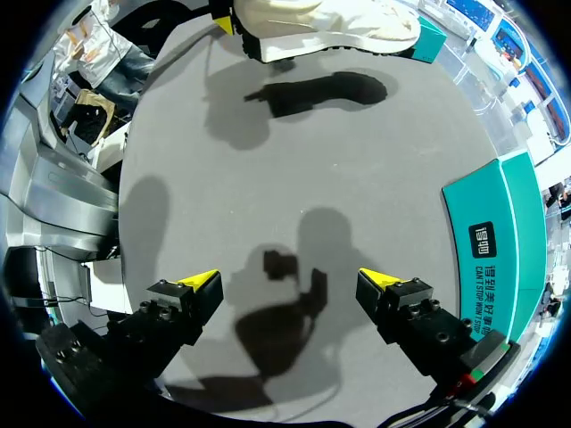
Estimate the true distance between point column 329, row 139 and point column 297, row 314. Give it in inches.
10.5 in

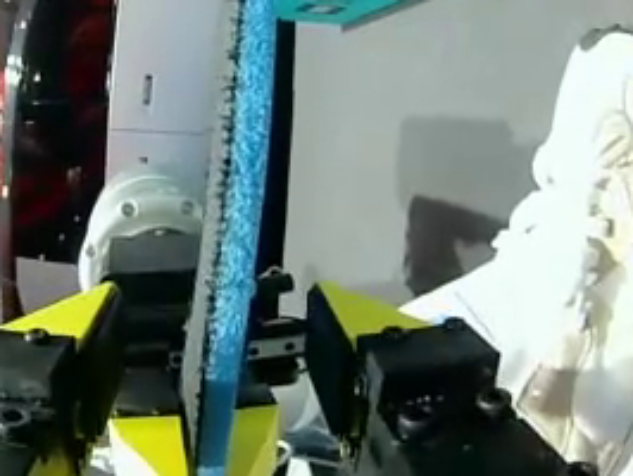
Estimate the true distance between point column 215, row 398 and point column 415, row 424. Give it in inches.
1.4 in

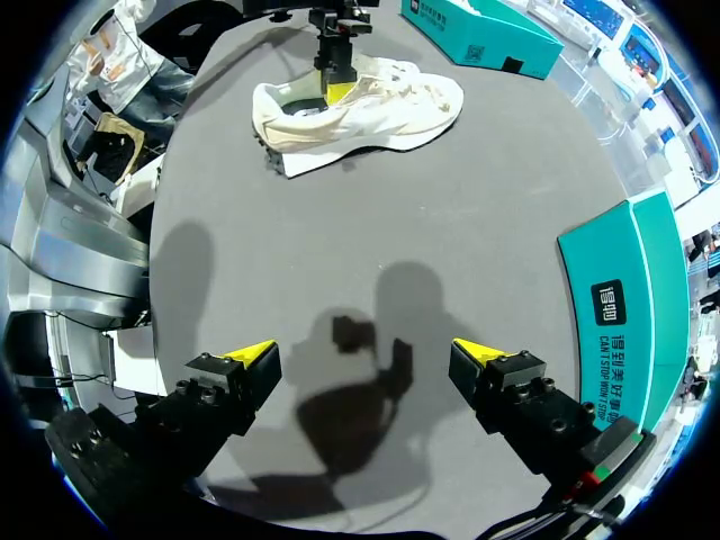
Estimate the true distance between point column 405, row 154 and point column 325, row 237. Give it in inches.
6.0 in

